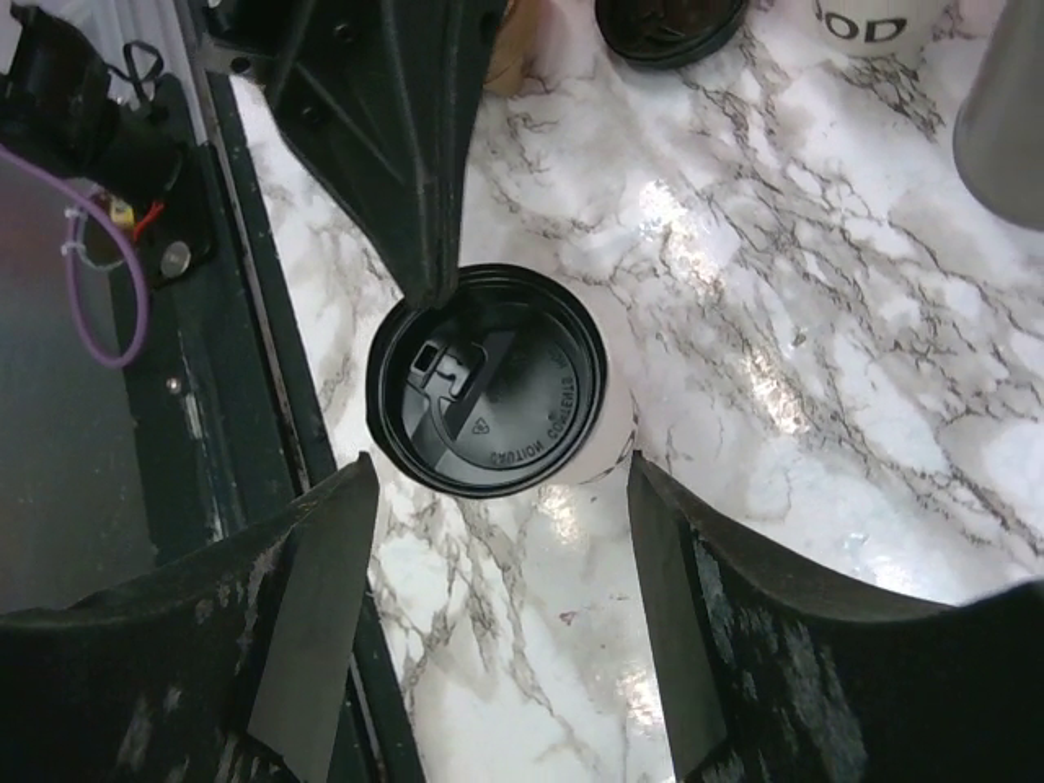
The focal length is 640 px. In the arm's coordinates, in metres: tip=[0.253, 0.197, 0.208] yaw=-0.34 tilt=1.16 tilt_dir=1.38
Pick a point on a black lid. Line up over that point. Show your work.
Black lid: pixel (483, 384)
Going straight down, the gripper lands at: (641, 525)
Gap right in the picture ≈ -0.039 m
Gap up in the picture ≈ 0.049 m
Picture right, in the arm's axes = (cos(yaw), sin(yaw)) = (cos(-0.34), sin(-0.34)) = (0.943, -0.333)
Picture up, in the arm's axes = (-sin(yaw), cos(yaw)) = (0.333, 0.943)
Move = gap right · picture right + gap up · picture up = -0.039 · (0.943, -0.333) + 0.049 · (0.333, 0.943) = (-0.020, 0.059) m
Goal = tip + move = (0.253, 0.197) + (-0.020, 0.059) = (0.233, 0.256) m
Distance to move = √((-0.020)² + 0.059²) = 0.062 m
Already lined up (within 0.02 m)? 0.062 ≥ 0.02, so no
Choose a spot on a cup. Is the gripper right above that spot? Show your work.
Cup: pixel (865, 28)
Going straight down, the gripper lands at: (641, 525)
Gap right in the picture ≈ 0.132 m
Gap up in the picture ≈ 0.233 m
Picture right, in the arm's axes = (cos(yaw), sin(yaw)) = (cos(-0.34), sin(-0.34)) = (0.943, -0.333)
Picture up, in the arm's axes = (-sin(yaw), cos(yaw)) = (0.333, 0.943)
Move = gap right · picture right + gap up · picture up = 0.132 · (0.943, -0.333) + 0.233 · (0.333, 0.943) = (0.202, 0.176) m
Goal = tip + move = (0.253, 0.197) + (0.202, 0.176) = (0.455, 0.373) m
Distance to move = √(0.202² + 0.176²) = 0.268 m
Lined up (within 0.02 m)? 0.268 ≥ 0.02, so no
